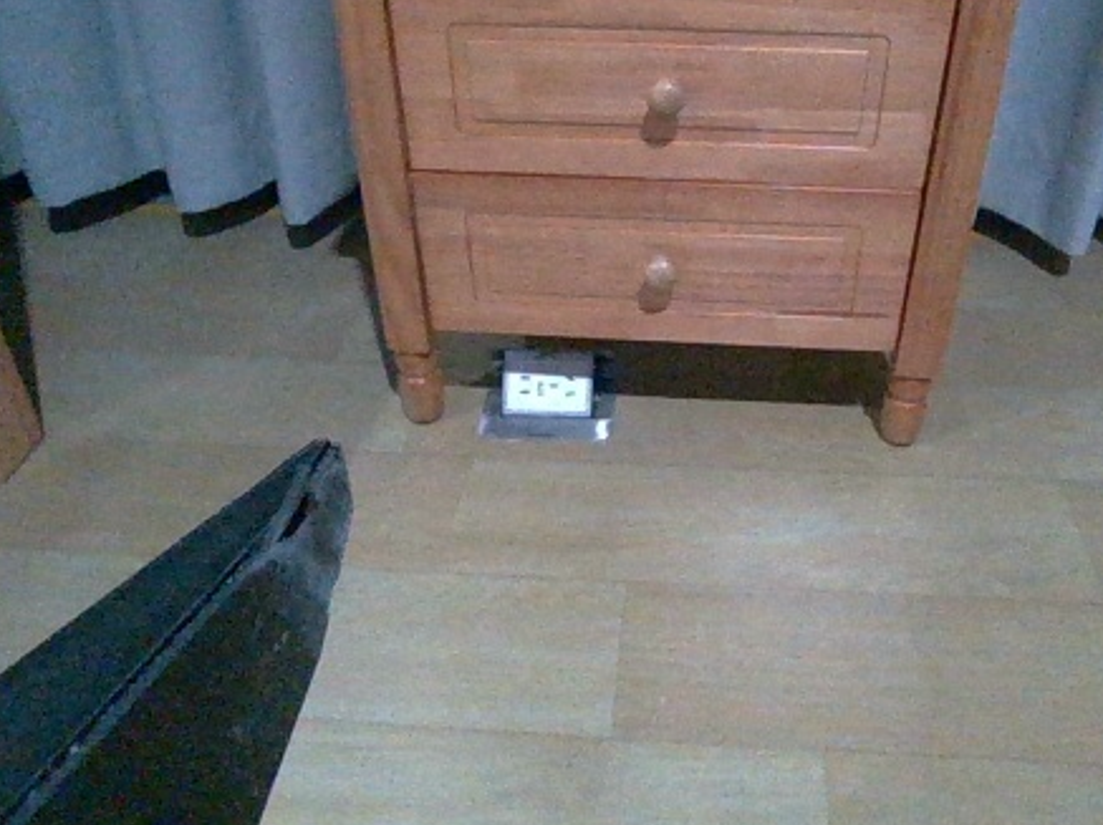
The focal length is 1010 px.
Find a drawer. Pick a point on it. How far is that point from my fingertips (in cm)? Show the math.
Where the fingertips would meet: at (743, 486), depth: about 10.2 cm
Drawer: at (536, 76), depth: about 65.7 cm
Ahead = object depth - fingertip depth = 65.7 - 10.2 = 55.5 cm
Right of the fingertips: about -8.6 cm
Down from the fingertips: about -15.0 cm
Distance = sqrt(ahead^2 + right^2 + down^2) = sqrt(55.5^2 + (-8.6)^2 + (-15.0)^2) = 58.1 cm
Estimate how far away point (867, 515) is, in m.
0.79
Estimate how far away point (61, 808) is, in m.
0.06
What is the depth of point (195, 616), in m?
0.07
